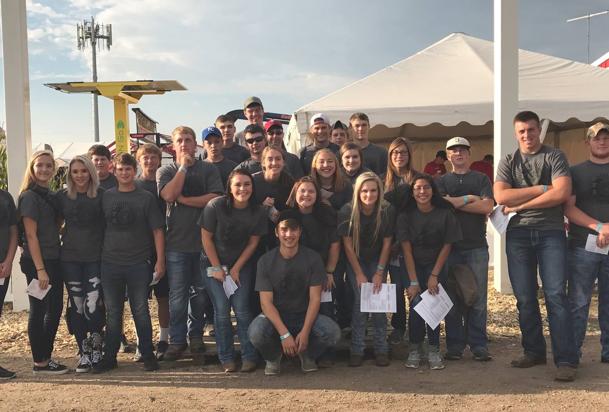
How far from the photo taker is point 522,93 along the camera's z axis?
858cm

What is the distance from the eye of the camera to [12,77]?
21.3ft

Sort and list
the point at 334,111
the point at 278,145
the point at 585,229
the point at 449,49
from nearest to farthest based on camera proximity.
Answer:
1. the point at 585,229
2. the point at 278,145
3. the point at 334,111
4. the point at 449,49

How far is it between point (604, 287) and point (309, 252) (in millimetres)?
2272

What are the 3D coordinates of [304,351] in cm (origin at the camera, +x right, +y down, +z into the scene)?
(0, 115, 437)

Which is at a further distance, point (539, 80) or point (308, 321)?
point (539, 80)

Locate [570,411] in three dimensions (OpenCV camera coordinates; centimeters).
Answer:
(164, 127, 343)

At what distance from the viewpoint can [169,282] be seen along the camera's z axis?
4.63m

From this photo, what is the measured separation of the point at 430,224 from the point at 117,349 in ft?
9.05

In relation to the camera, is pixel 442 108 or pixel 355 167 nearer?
pixel 355 167

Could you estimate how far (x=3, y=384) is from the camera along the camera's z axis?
4259 millimetres

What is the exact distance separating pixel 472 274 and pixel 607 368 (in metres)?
1.20

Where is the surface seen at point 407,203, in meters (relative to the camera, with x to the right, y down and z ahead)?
(0.83, -0.02, 4.45)

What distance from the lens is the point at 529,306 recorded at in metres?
4.31

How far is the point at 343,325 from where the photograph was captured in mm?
5003

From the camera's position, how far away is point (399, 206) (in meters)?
4.49

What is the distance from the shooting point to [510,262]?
4347mm

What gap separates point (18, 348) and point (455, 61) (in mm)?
8507

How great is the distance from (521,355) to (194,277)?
2.81 metres

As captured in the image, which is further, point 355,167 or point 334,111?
point 334,111

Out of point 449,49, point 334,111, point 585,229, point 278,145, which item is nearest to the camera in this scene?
point 585,229

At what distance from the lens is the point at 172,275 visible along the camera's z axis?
4.60 meters

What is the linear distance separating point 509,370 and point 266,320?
190 cm
